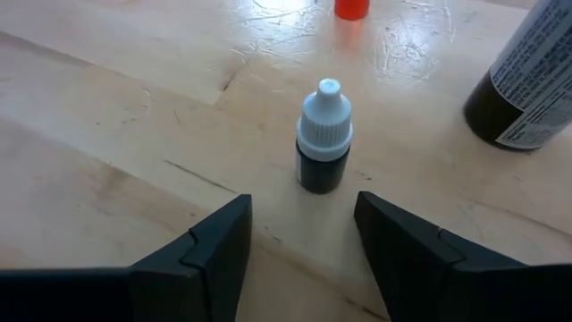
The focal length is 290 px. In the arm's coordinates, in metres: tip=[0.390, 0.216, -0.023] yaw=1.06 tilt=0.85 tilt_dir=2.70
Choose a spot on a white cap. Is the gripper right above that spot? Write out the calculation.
White cap: pixel (323, 134)
Where the gripper would land: (312, 208)
Error right in the image ≈ 0.003 m
Error up in the image ≈ 0.007 m
Image right, in the arm's axes = (cos(yaw), sin(yaw)) = (cos(1.06), sin(1.06)) = (0.489, 0.872)
Image up, in the arm's axes = (-sin(yaw), cos(yaw)) = (-0.872, 0.489)
Move = error right × image right + error up × image up = 0.003 × (0.489, 0.872) + 0.007 × (-0.872, 0.489) = (-0.005, 0.006) m
New position = tip + move = (0.390, 0.216) + (-0.005, 0.006) = (0.385, 0.222) m
Distance to move = √((-0.005)² + 0.006²) = 0.008 m
Lined up (within 0.02 m)? 0.008 < 0.02, so yes
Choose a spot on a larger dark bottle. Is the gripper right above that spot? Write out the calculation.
Larger dark bottle: pixel (528, 80)
Where the gripper would land: (312, 208)
Error right in the image ≈ 0.071 m
Error up in the image ≈ 0.031 m
Image right, in the arm's axes = (cos(yaw), sin(yaw)) = (cos(1.06), sin(1.06)) = (0.489, 0.872)
Image up, in the arm's axes = (-sin(yaw), cos(yaw)) = (-0.872, 0.489)
Move = error right × image right + error up × image up = 0.071 × (0.489, 0.872) + 0.031 × (-0.872, 0.489) = (0.008, 0.077) m
New position = tip + move = (0.390, 0.216) + (0.008, 0.077) = (0.398, 0.293) m
Distance to move = √(0.008² + 0.077²) = 0.077 m
Lined up (within 0.02 m)? 0.077 ≥ 0.02, so no
